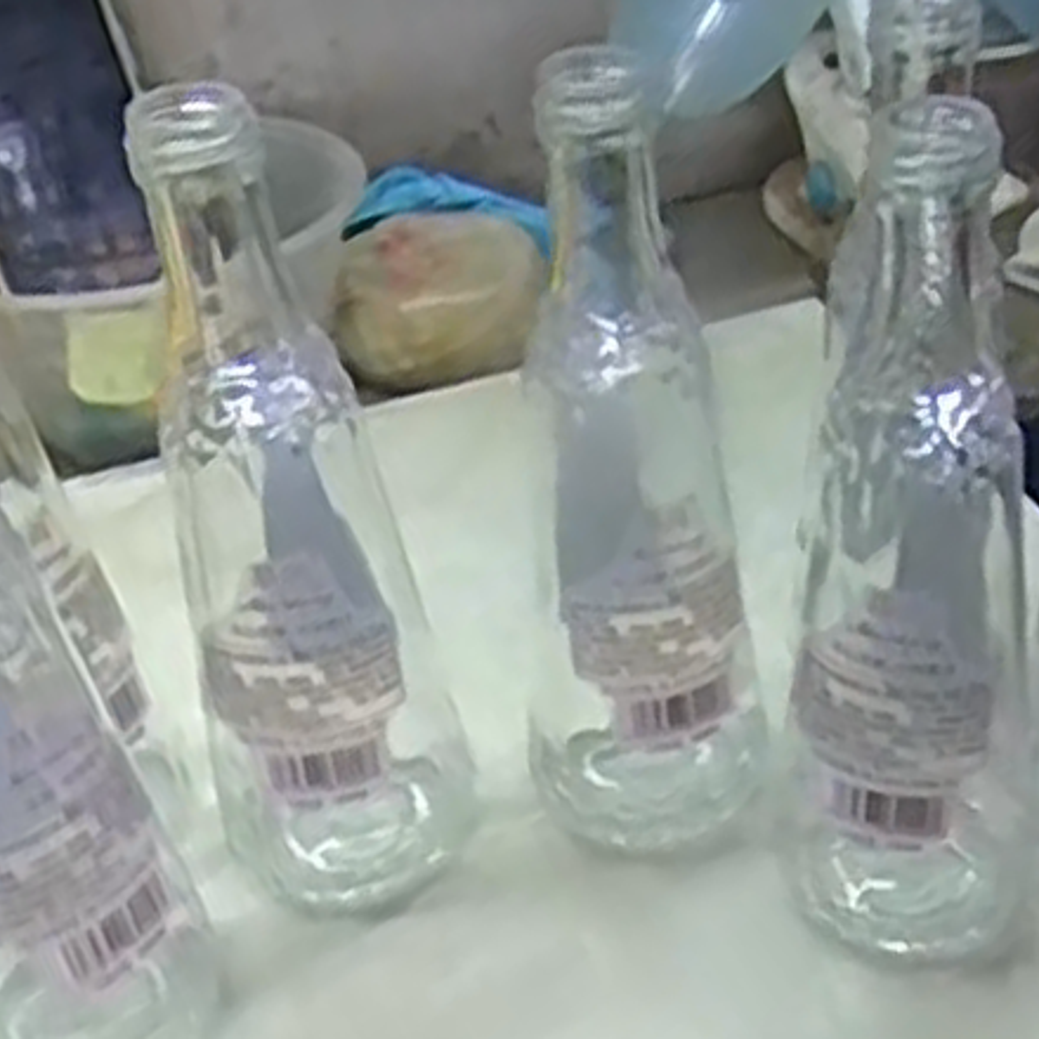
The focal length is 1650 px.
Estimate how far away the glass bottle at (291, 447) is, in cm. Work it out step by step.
Edge pixels: (169, 84), (376, 909)
Actual size ≈ 21.1 cm
Size in the image = √((376 − 169)² + (909 − 84)²) = 851 px
Distance from the camera = focal length × actual size / size in the image = 1650 × 21.1 / 851 = 40.9 cm
